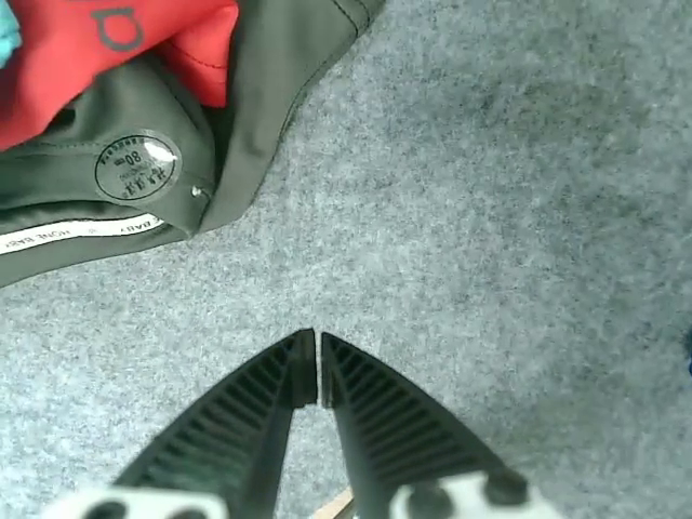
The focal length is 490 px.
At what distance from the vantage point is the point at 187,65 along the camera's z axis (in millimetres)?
175

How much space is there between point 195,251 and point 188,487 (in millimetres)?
154

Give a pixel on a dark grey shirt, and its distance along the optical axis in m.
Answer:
(280, 64), 0.183 m

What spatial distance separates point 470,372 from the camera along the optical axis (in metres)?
0.238

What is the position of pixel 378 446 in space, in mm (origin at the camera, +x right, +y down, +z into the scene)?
(6, 34, 90)

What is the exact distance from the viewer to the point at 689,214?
0.215m

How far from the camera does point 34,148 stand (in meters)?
0.173

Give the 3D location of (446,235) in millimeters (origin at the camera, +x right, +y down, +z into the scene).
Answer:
(46, -11, 218)

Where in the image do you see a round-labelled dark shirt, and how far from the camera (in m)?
(269,97), 0.188 m

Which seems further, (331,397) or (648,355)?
(648,355)

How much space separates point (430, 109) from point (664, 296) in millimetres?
140

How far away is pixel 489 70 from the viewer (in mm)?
197

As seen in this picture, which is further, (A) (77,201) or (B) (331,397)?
(A) (77,201)

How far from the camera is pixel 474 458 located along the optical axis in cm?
8.4

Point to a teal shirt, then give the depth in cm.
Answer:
(5,34), 12.4 cm

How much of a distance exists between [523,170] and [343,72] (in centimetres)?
8.7

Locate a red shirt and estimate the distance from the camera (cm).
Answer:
(97, 60), 14.0 cm

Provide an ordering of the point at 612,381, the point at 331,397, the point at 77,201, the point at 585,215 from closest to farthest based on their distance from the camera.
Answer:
1. the point at 331,397
2. the point at 77,201
3. the point at 585,215
4. the point at 612,381

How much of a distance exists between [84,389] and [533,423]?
0.225m

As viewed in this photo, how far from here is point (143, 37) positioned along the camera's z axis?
0.145 meters

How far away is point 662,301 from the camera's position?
0.227 m
